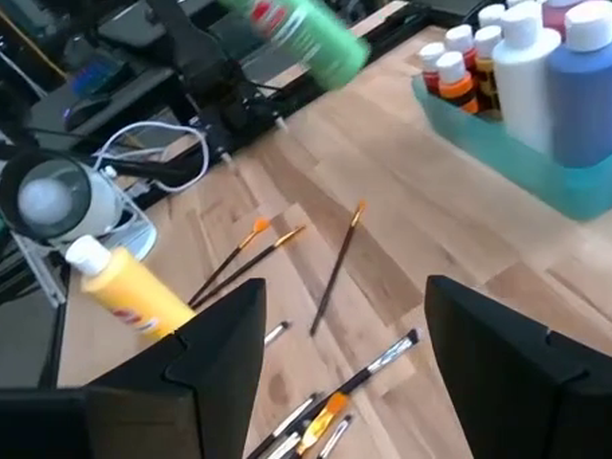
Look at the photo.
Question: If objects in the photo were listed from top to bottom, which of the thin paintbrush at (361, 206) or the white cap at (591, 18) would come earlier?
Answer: the white cap

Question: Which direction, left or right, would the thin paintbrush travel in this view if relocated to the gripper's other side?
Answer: left

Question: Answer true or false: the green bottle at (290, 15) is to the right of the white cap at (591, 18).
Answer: false

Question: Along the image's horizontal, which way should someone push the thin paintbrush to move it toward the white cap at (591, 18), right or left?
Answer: right

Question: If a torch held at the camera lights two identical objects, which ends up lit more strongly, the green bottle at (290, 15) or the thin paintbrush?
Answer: the green bottle

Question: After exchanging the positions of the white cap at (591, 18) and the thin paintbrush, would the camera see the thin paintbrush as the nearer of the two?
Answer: yes

